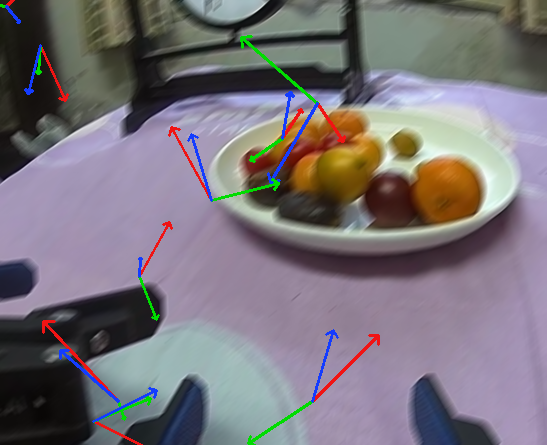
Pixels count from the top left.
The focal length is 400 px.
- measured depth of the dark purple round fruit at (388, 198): 25.8 cm.
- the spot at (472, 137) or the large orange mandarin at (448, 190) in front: The large orange mandarin at (448, 190).
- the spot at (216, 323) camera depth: 23.3 cm.
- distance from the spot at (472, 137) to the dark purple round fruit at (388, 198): 16.4 cm.
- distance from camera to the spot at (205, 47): 55.9 cm.
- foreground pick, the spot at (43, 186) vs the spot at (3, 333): The spot at (3, 333).
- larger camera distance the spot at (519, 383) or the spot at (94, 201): The spot at (94, 201).
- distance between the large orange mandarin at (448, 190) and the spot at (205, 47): 46.1 cm.
